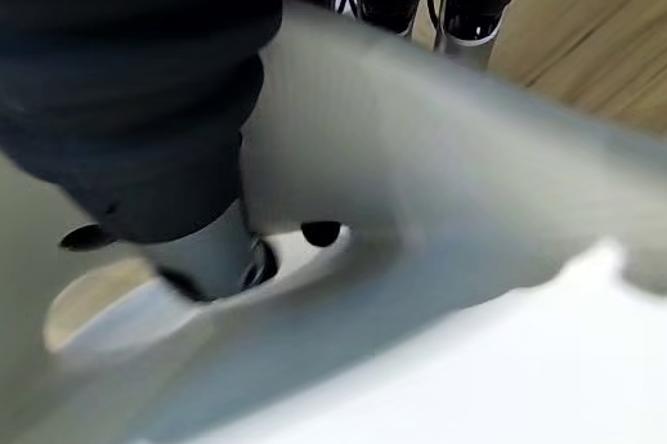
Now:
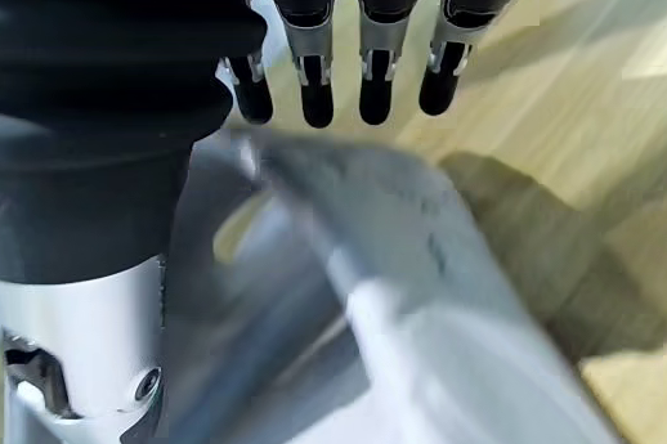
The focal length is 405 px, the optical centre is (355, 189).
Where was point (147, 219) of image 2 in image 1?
on the gripper
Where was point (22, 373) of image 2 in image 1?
moved
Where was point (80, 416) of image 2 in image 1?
moved
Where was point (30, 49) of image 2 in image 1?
on the gripper
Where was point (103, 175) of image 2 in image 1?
on the gripper
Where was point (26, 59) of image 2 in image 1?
on the gripper
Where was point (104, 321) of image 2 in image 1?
moved
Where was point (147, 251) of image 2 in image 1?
on the gripper
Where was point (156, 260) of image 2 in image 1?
on the gripper
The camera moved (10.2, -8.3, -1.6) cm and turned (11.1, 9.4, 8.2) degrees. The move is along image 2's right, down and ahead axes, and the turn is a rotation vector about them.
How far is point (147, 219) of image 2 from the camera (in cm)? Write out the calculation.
Match in image 1: it moves with the camera, so can't triangulate
Depth by eye ≈ 7.2 cm
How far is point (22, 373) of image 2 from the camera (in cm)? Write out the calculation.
Match in image 1: it moved, so can't triangulate
Depth by eye ≈ 7.5 cm
